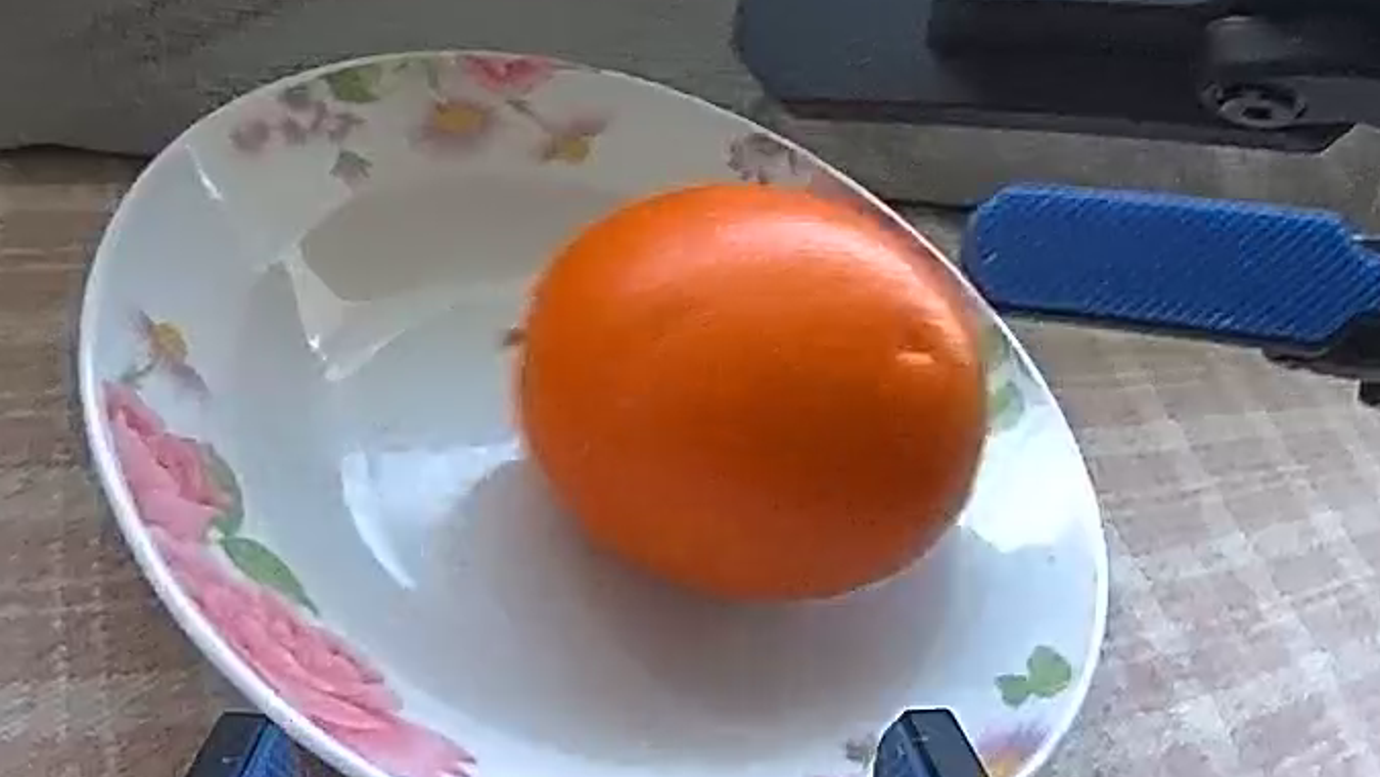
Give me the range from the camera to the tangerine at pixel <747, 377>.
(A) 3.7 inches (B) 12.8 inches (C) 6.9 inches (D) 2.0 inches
C
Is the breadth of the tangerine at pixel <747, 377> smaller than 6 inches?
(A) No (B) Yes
B
